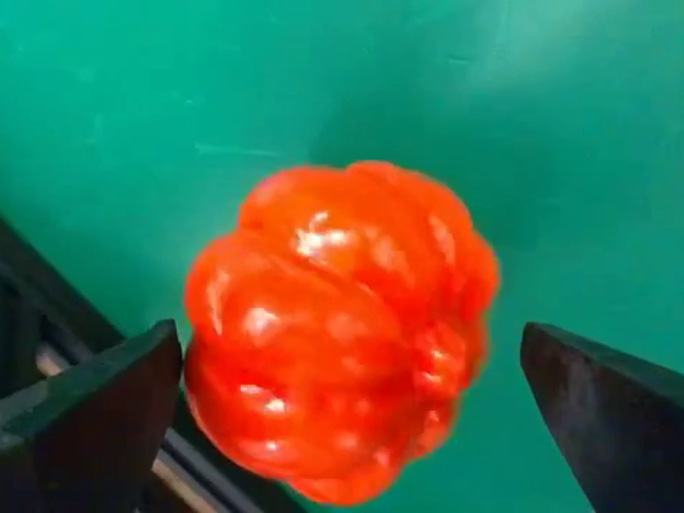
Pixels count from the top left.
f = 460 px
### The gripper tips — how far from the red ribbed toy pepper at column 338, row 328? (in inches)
About 0.8 inches.

